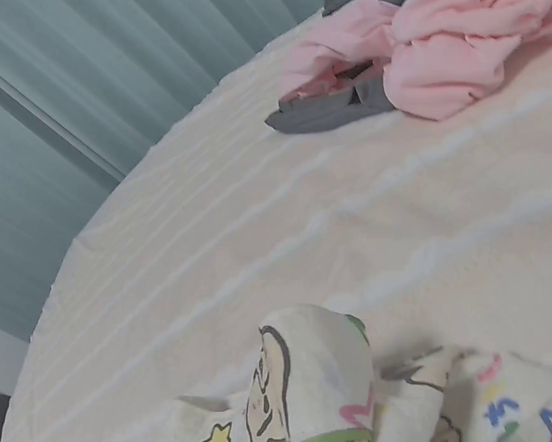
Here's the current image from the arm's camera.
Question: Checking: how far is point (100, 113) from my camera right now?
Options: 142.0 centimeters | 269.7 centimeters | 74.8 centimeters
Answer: 142.0 centimeters

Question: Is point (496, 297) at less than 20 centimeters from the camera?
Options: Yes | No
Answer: Yes

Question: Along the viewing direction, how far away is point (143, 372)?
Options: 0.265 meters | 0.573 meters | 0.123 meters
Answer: 0.265 meters

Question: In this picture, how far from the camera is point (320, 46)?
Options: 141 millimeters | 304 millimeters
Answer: 304 millimeters

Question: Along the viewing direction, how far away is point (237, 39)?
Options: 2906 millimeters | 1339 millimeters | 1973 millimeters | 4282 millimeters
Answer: 1339 millimeters

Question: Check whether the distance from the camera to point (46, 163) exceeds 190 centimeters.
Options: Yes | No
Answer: No

